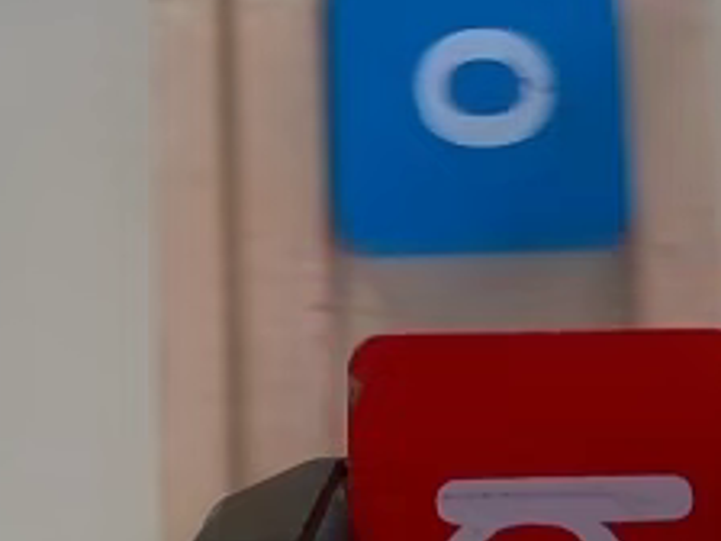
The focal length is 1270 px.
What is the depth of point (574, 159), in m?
0.120
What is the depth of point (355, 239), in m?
0.119
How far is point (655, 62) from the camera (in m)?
0.134
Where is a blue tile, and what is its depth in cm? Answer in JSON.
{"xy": [477, 66], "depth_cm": 12.0}
